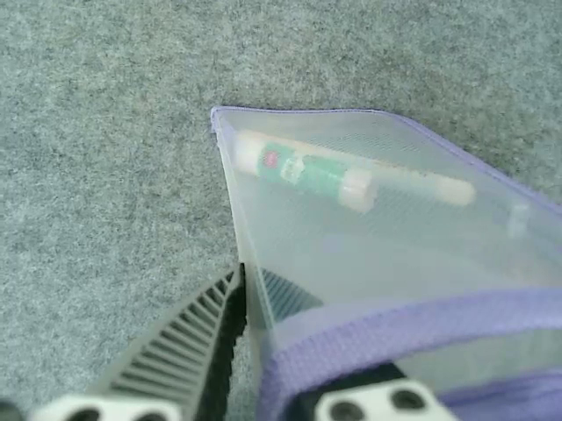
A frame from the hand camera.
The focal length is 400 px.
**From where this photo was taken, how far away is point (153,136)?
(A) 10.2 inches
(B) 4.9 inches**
(A)

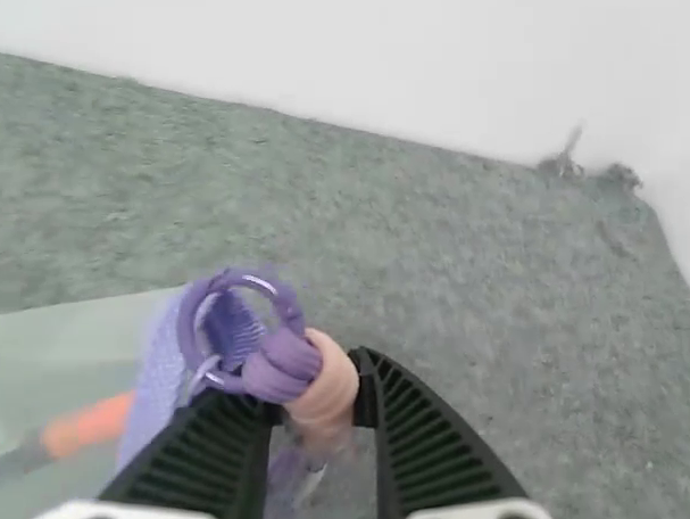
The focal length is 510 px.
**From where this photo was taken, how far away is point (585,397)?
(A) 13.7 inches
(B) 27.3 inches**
(A)

